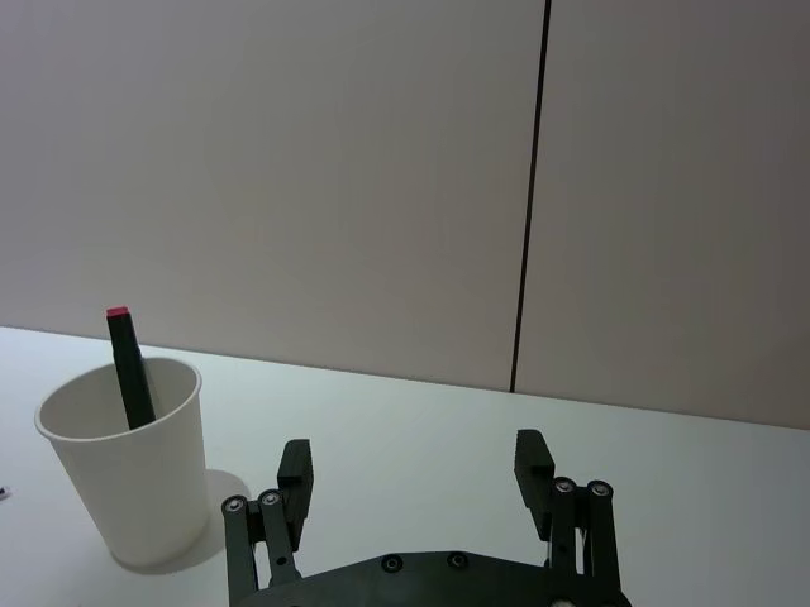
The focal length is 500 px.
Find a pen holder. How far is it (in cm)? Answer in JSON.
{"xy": [139, 479], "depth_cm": 28.7}
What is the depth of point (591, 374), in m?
0.489
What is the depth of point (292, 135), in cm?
45.9
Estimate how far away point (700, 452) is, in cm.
43.5
